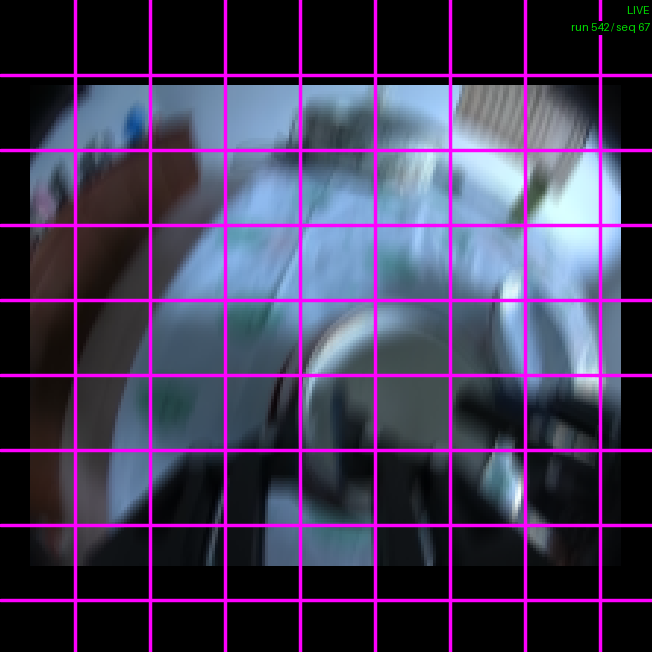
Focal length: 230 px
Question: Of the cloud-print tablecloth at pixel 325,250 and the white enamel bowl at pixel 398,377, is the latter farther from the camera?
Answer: No.

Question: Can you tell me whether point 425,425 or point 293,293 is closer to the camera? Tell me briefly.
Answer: Going with point 425,425.

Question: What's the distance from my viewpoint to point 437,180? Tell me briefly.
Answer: Roughly 0.379 m from the viewpoint.

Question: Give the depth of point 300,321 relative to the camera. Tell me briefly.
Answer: Estimated at 0.204 m.

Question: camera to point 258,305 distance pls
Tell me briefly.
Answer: 0.209 m from the camera.

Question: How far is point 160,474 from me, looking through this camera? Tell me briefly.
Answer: About 0.136 m.

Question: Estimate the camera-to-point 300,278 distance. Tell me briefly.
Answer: I'd estimate 0.224 m.

